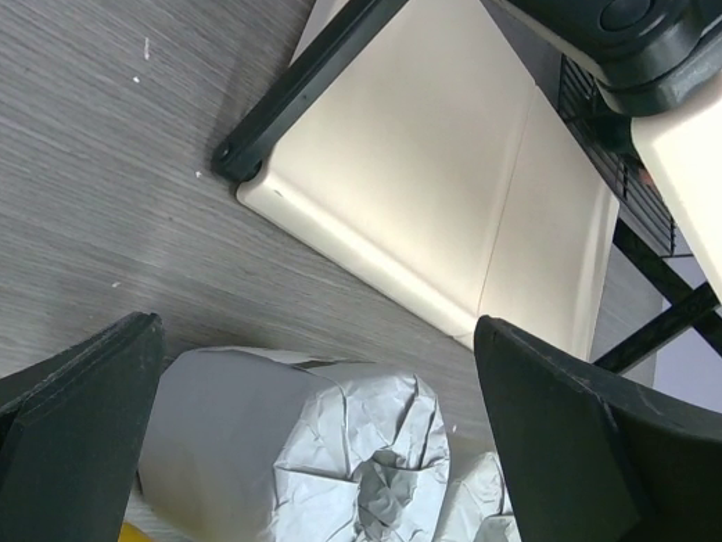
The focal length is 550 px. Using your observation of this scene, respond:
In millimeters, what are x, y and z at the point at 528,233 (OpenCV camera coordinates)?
(151, -34, 500)

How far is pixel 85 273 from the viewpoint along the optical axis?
0.798 ft

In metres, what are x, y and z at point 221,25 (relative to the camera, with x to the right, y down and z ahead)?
(-0.077, -0.136, 0.292)

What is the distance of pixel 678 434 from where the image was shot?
68 millimetres

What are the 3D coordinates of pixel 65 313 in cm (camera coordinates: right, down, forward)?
(-13.3, 1.9, 23.8)

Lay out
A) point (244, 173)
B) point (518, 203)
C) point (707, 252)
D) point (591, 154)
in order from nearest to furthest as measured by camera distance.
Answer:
point (707, 252) < point (244, 173) < point (518, 203) < point (591, 154)

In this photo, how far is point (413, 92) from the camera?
0.38 metres

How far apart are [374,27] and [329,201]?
0.336 ft

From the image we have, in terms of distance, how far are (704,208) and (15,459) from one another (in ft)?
0.63

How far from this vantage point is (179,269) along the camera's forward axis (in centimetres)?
27.8

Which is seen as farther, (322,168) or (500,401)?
(322,168)

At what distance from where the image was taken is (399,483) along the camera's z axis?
23.6 cm

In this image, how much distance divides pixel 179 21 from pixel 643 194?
2.355 feet

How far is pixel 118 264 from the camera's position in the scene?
25.4 cm

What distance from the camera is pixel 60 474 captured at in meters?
0.09

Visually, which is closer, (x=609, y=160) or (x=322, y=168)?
(x=322, y=168)

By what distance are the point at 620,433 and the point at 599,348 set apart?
676 millimetres

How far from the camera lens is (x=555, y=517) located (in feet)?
0.33

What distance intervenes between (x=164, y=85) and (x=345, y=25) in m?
0.10

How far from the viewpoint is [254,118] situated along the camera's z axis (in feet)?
0.90

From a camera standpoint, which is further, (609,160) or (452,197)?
(609,160)

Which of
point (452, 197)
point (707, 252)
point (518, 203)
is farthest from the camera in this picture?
point (518, 203)

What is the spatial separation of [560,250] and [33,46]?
0.47 m
